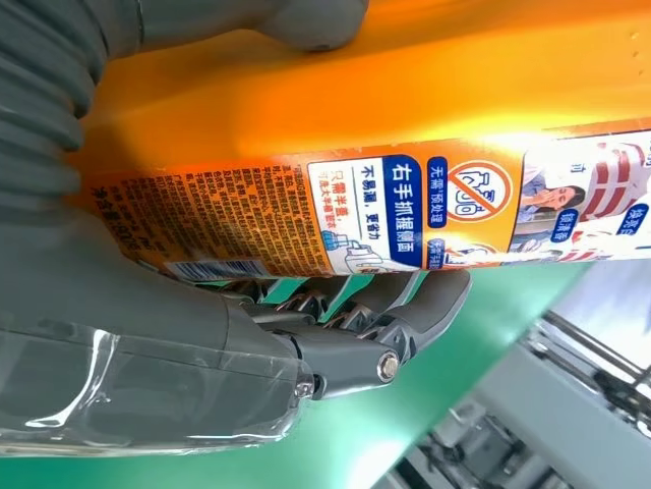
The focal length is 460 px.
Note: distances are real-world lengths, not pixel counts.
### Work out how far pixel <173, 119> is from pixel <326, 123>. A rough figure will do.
4 centimetres

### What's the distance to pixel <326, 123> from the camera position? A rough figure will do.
11 centimetres

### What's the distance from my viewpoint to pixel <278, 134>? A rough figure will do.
11 centimetres

